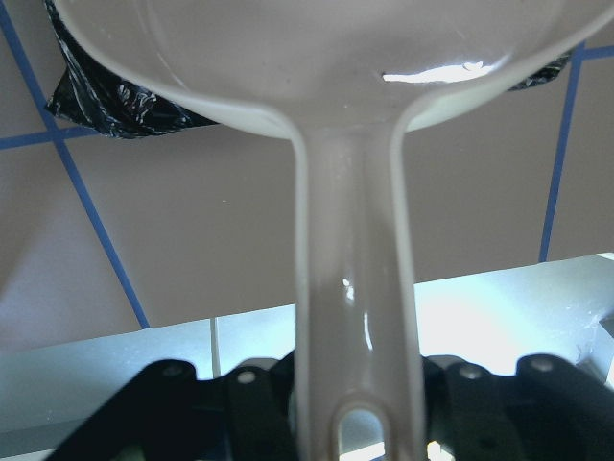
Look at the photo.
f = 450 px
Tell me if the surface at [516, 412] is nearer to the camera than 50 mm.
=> no
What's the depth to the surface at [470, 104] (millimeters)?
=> 144 mm
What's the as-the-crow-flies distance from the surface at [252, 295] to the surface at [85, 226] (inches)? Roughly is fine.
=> 7 in
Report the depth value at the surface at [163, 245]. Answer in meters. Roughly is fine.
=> 0.46 m
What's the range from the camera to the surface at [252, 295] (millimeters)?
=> 505 mm
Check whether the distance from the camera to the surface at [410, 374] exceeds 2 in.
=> yes
